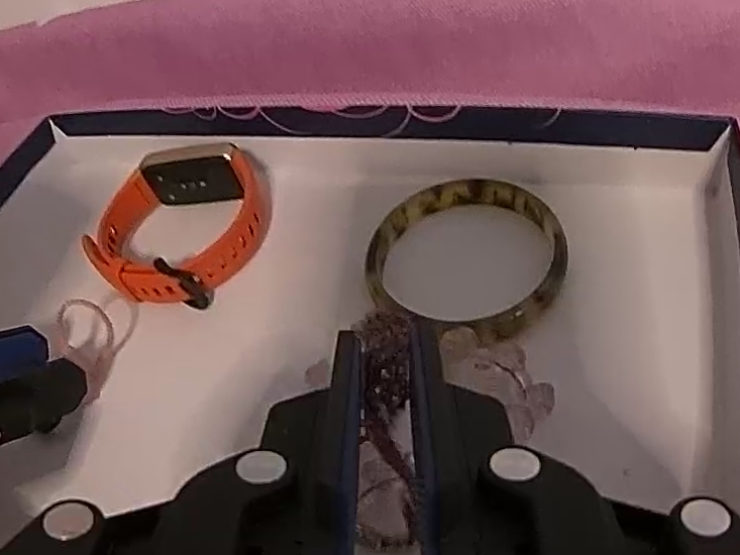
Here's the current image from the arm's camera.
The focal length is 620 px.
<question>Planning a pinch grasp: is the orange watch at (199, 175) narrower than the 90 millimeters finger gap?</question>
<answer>Yep.</answer>
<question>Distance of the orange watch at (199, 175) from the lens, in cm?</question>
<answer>The orange watch at (199, 175) has a depth from the camera of 22.9 centimeters.</answer>
